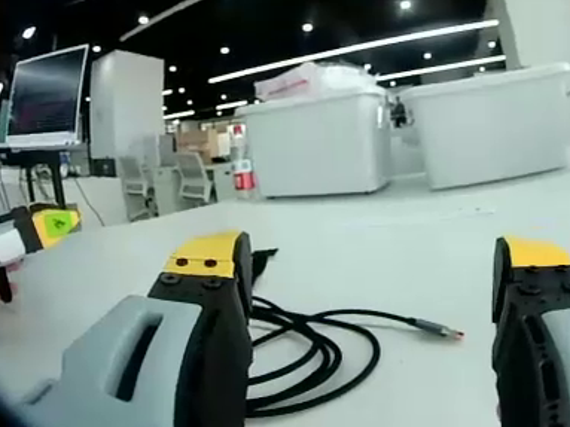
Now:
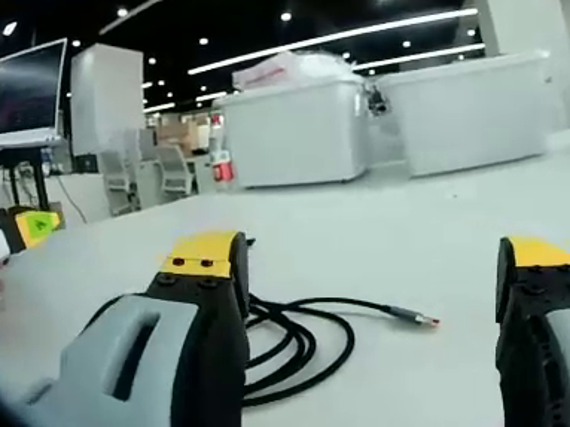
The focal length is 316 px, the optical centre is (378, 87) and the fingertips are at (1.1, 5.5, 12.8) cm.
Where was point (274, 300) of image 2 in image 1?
[298, 311]
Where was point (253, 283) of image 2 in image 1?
[270, 292]
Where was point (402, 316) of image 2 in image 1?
[428, 328]
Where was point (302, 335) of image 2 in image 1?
[328, 347]
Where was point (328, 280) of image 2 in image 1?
[353, 292]
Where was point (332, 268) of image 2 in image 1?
[356, 280]
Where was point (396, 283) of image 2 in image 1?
[421, 296]
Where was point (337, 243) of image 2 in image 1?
[360, 255]
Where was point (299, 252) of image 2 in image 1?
[323, 263]
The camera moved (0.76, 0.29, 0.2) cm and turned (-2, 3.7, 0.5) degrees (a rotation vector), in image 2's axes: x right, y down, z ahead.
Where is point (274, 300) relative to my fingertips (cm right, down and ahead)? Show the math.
Same point in image 1: (298, 311)
Lens distortion: too large to triangulate
Depth by eye ≈ 20.4 cm
Right of the camera ≈ -8.5 cm
Down from the camera ≈ 17.4 cm
From the fingertips = (right, down, depth) − fingertips = (-8.5, 17.4, 20.4) − (1.1, 5.5, 12.8) = (-9.6, 11.9, 7.6) cm
Would closing now pinch that exact spot? no
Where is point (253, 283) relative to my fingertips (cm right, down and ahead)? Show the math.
Same point in image 1: (270, 292)
Lens distortion: too large to triangulate
Depth by eye ≈ 23.4 cm
Right of the camera ≈ -11.6 cm
Down from the camera ≈ 18.2 cm
From the fingertips = (right, down, depth) − fingertips = (-11.6, 18.2, 23.4) − (1.1, 5.5, 12.8) = (-12.7, 12.7, 10.6) cm
Would closing now pinch that exact spot? no
